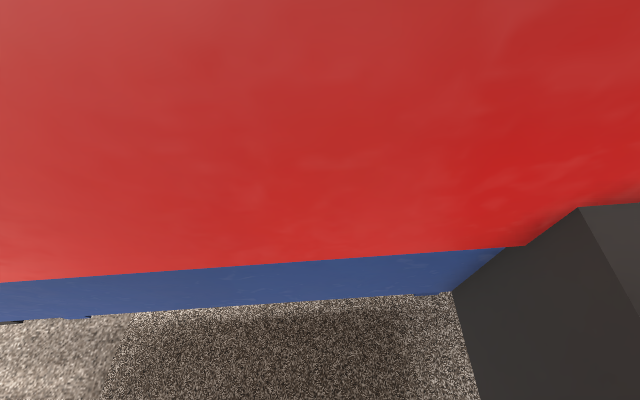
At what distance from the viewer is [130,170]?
150 mm

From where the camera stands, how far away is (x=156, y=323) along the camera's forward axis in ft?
7.65

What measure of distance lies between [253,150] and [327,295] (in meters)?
0.33

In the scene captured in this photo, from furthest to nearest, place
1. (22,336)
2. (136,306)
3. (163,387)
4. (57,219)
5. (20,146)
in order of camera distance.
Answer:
(22,336) → (163,387) → (136,306) → (57,219) → (20,146)

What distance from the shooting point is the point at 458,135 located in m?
0.14

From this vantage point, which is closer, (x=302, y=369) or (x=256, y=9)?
(x=256, y=9)

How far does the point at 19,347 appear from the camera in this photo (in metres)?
2.30

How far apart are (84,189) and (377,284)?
32.6cm

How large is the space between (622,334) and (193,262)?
0.30 meters

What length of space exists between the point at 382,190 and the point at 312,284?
23.2 cm

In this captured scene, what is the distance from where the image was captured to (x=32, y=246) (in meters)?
0.22

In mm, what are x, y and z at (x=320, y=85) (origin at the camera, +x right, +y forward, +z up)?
(0, 113, 42)

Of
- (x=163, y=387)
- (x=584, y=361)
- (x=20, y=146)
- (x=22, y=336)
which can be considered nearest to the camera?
(x=20, y=146)

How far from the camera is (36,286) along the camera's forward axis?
327 millimetres

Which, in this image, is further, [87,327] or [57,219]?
[87,327]

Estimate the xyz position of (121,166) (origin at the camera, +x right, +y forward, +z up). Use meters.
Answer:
(-0.096, 0.147, 0.016)

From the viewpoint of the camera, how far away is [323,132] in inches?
5.27

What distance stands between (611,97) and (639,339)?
0.476 feet

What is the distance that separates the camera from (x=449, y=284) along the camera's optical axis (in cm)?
41.2

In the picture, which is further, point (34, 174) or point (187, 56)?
point (34, 174)

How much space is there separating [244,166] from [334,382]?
7.530 ft

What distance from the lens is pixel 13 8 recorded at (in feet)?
0.28

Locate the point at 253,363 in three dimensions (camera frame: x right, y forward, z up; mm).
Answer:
(-471, 2154, -1157)
